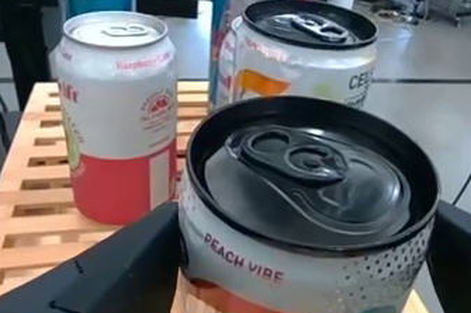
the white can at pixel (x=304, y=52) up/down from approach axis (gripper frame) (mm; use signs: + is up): 28
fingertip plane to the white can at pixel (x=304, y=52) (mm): 66
